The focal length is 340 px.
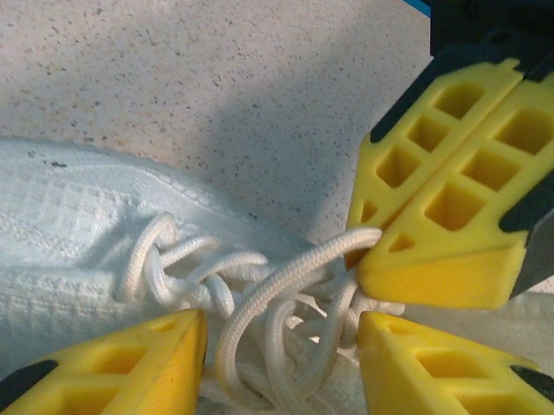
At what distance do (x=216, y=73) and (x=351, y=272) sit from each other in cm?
20.4

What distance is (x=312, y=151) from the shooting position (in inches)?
9.36

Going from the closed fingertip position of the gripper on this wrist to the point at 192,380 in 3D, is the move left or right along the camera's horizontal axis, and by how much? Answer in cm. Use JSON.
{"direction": "left", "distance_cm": 2.2}

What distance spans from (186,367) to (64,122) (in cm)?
16.0

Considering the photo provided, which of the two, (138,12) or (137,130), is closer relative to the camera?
(137,130)

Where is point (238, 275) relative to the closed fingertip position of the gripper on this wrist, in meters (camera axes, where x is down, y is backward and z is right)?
(-0.012, -0.016, -0.014)

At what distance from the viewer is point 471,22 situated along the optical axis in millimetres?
106

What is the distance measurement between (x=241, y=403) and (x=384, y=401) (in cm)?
3.6

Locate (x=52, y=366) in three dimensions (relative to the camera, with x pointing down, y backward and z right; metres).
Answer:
(0.030, -0.064, -0.043)

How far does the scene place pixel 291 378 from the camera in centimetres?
8.3

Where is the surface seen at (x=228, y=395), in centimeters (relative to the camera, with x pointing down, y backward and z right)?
(4.8, -8.5, -1.2)

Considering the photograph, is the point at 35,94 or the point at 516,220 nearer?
the point at 516,220

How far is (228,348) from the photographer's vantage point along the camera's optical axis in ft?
0.27

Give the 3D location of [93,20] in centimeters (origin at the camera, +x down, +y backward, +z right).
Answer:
(-12.8, -22.9, -12.6)

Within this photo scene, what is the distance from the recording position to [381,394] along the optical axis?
7.5cm

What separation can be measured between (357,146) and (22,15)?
0.24 meters

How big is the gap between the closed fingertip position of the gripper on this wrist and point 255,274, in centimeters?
2.1

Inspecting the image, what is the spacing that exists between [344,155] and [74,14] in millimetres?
209

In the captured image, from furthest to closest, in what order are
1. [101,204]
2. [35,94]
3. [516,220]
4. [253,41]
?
[253,41] → [35,94] → [101,204] → [516,220]

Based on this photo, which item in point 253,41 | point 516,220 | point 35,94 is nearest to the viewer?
point 516,220

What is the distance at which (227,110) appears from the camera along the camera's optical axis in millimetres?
229

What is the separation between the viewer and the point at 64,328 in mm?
101

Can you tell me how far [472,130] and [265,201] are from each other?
129mm

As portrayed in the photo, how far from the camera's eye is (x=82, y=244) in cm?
12.2

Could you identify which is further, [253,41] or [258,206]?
[253,41]

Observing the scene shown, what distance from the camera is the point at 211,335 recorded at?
10.0cm

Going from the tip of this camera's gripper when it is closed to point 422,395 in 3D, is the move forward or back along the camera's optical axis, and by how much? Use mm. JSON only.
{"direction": "back", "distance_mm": 37}
